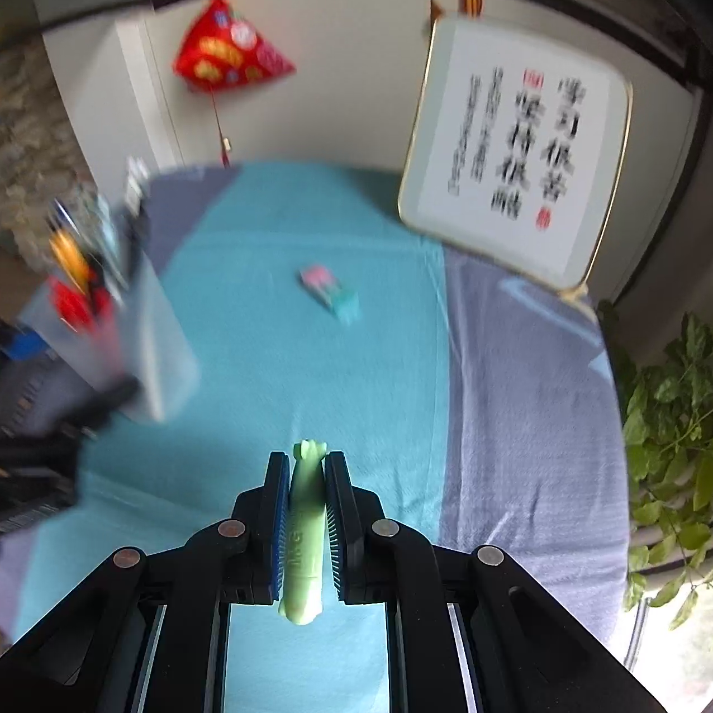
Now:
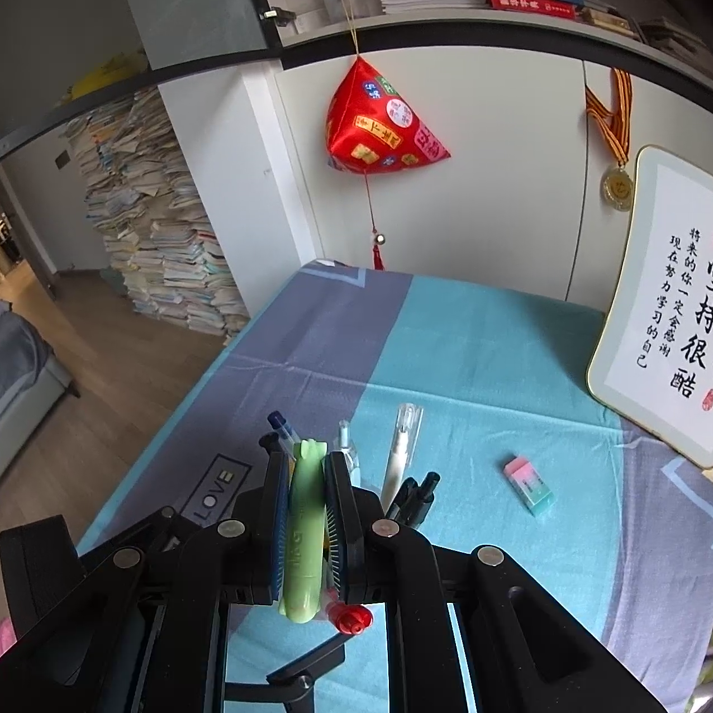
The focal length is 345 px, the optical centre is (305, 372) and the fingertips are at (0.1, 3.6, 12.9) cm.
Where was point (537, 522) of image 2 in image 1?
[340, 321]
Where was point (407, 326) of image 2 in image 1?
[232, 199]
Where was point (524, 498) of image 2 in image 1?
[322, 300]
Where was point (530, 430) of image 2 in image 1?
[333, 251]
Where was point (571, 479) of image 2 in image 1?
[380, 284]
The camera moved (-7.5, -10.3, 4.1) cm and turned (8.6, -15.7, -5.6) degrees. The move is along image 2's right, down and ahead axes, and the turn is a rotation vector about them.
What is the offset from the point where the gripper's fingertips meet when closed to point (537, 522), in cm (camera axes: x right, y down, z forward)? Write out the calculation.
Match in image 1: (340, 321)
Lens distortion: too large to triangulate
Depth: about 18.9 cm
Right of the camera: about 16.6 cm
Down from the camera: about 10.7 cm
Offset = (right, down, depth) - fingertips = (16.6, 10.7, 18.9) - (0.1, 3.6, 12.9) = (16.5, 7.1, 6.0) cm
Between the fingers? no
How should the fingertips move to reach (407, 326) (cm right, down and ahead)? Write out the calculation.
Match in image 1: (232, 199)
Lens distortion: too large to triangulate
Depth: about 35.7 cm
Right of the camera: about 10.9 cm
Down from the camera: about -5.0 cm
Offset = (right, down, depth) - fingertips = (10.9, -5.0, 35.7) - (0.1, 3.6, 12.9) = (10.8, -8.6, 22.8) cm
Between the fingers? no
